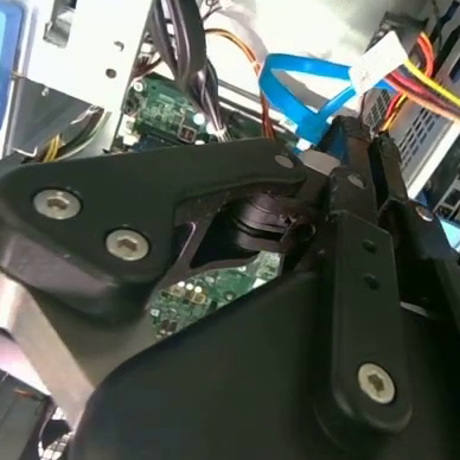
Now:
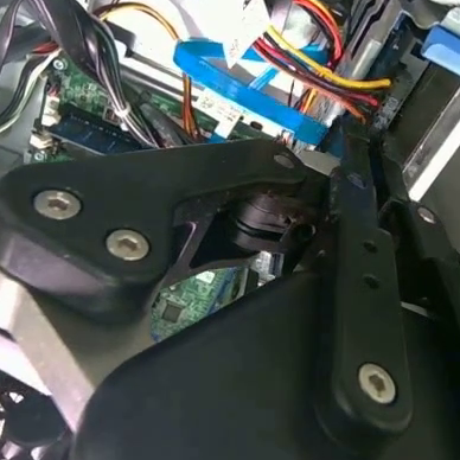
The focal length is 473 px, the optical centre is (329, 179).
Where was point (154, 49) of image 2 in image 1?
[230, 74]
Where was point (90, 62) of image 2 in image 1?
[196, 87]
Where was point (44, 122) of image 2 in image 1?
[126, 142]
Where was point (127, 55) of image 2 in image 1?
hidden
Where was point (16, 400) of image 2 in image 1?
hidden
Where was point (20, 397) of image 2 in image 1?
hidden
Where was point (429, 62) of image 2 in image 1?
out of view
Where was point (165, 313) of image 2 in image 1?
hidden
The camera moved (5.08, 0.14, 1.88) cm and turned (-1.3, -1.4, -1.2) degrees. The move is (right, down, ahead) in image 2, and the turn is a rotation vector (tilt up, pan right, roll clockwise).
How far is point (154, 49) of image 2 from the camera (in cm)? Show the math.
Same point in image 1: (230, 74)
Lens distortion: small
With the camera's turn undone = (230, 74) rotated by (1.3, 1.4, 1.2) degrees = (244, 61)
Disparity in x = 244 − 154 = 90 px
Pixels from centre = 244 − 329 = -85 px
Depth = (focal length × move right − pixels from centre × move ahead) ÷ disparity = (473 × 5.08 − (-85) × 1.88) ÷ 90 = (2402.84 − (-159.8)) ÷ 90 = 2562.64 ÷ 90 = 28.5 cm
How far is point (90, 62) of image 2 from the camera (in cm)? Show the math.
Same point in image 1: (196, 87)
Lens distortion: small
With the camera's turn undone = (196, 87) rotated by (1.3, 1.4, 1.2) degrees = (210, 74)
Disparity in x = 210 − 90 = 120 px
Pixels from centre = 210 − 329 = -119 px
Depth = (focal length × move right − pixels from centre × move ahead) ÷ disparity = (473 × 5.08 − (-119) × 1.88) ÷ 120 = (2402.84 − (-223.72)) ÷ 120 = 2626.56 ÷ 120 = 21.9 cm
